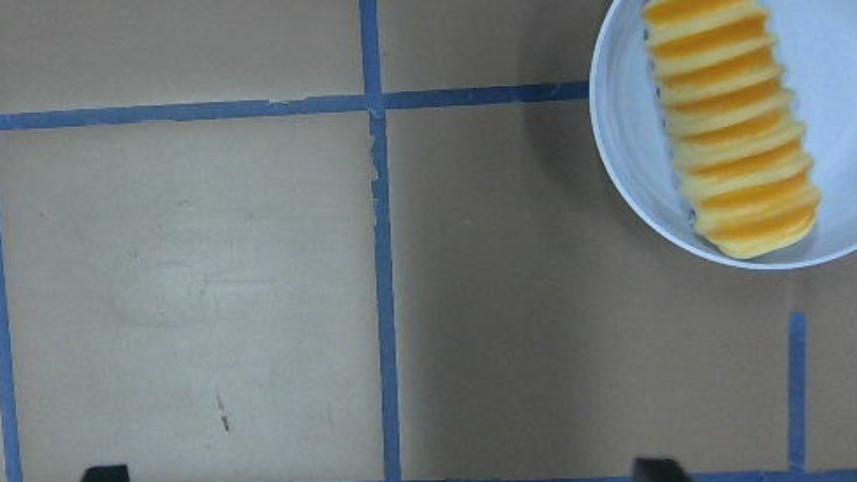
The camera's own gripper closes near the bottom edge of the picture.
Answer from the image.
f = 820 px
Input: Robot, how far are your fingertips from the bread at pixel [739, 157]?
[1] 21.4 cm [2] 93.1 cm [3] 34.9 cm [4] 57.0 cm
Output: [3]
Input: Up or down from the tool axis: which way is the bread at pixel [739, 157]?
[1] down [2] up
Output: [2]
